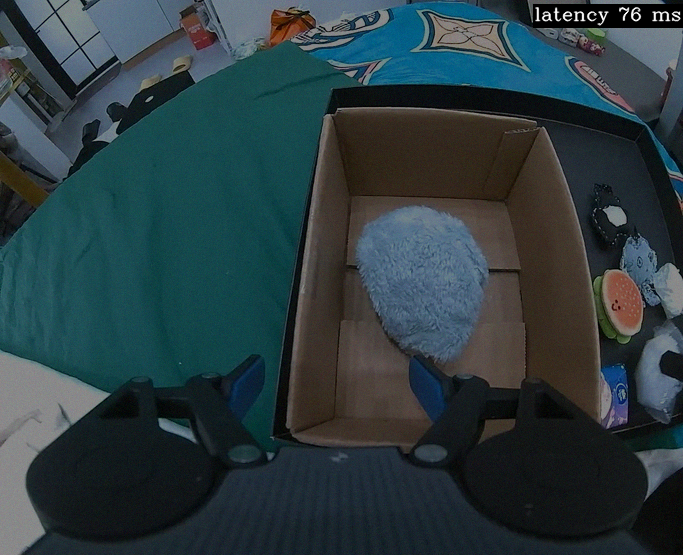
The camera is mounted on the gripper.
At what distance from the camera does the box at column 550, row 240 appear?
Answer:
roughly 6.6 inches
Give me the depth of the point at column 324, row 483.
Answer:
roughly 2.0 inches
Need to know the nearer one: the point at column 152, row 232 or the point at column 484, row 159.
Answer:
the point at column 484, row 159
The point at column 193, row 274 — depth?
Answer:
roughly 11.3 inches
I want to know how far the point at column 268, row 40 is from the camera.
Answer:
roughly 39.7 inches
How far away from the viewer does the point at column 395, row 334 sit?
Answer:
roughly 7.0 inches
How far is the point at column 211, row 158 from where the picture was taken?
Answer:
roughly 13.7 inches
